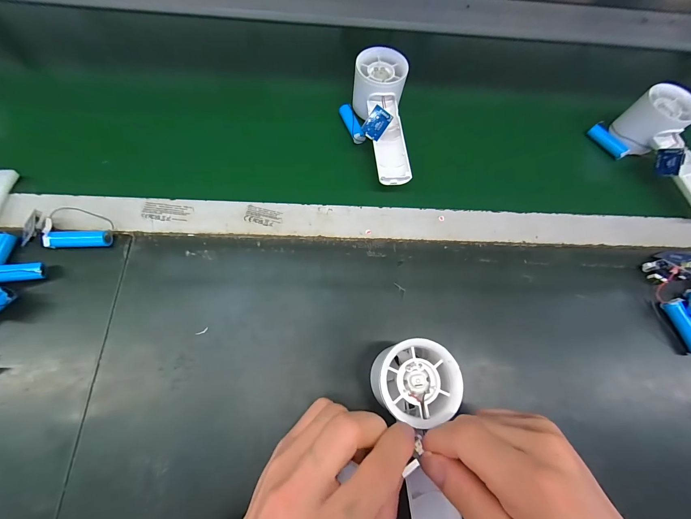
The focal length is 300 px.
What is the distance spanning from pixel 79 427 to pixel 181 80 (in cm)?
110.4

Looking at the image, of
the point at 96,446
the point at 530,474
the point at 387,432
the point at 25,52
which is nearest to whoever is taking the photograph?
the point at 530,474

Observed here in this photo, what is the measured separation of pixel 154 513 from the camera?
212 millimetres

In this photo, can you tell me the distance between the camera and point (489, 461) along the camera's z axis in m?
0.151

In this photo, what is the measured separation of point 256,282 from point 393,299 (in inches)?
5.08

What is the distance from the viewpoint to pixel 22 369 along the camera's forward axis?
0.241 m

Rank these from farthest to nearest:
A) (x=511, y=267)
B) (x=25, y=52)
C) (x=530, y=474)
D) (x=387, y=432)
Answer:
(x=25, y=52) > (x=511, y=267) > (x=387, y=432) > (x=530, y=474)

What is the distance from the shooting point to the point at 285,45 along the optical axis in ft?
3.422

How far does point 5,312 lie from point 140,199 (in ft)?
0.465

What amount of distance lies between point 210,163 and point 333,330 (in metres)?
1.032

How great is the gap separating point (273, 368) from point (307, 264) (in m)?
0.097

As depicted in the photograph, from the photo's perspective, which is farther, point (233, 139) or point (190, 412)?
point (233, 139)

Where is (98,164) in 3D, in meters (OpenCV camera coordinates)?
(-0.673, -0.258, 0.814)

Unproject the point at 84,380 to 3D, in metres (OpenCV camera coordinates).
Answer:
(-0.208, 0.097, 0.239)

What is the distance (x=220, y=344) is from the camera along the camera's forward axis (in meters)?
0.257

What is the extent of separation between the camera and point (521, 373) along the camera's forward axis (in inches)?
10.64

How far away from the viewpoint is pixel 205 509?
0.702ft

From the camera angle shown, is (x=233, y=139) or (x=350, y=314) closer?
(x=350, y=314)

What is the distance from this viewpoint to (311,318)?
0.901 ft

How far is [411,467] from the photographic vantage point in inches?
6.95

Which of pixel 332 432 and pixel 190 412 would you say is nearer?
pixel 332 432

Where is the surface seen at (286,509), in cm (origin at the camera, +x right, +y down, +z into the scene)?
(-2.9, 12.1, 14.5)

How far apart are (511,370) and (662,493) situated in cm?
14.1
